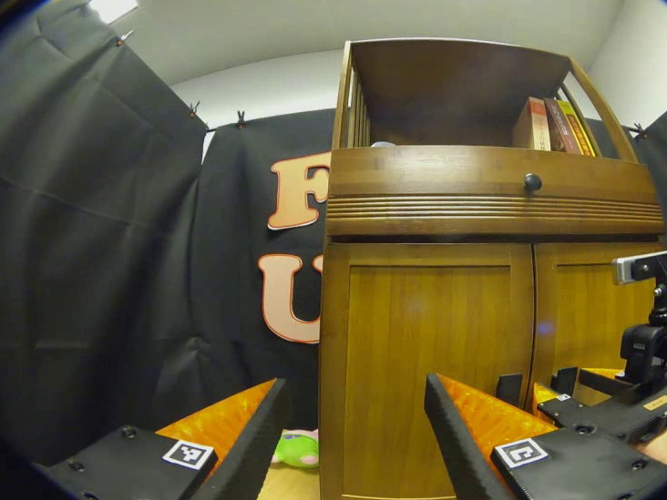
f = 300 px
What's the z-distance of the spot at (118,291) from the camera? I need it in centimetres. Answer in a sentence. Seen from the camera, the spot at (118,291) lies at a depth of 63.0 cm.
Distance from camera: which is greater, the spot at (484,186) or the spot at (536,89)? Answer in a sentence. Between the spot at (484,186) and the spot at (536,89), the object deeper in the scene is the spot at (536,89).
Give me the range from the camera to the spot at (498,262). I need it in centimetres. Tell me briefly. The depth of the spot at (498,262) is 32.7 cm.
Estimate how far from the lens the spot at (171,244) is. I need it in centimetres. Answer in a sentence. In this image, the depth of the spot at (171,244) is roughly 86.0 cm.
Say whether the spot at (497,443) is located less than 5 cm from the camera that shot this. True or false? False.
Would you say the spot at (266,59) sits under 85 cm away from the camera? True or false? False.
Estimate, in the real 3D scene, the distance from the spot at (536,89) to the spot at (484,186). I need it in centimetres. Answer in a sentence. The distance from the spot at (536,89) to the spot at (484,186) is 57.0 cm.
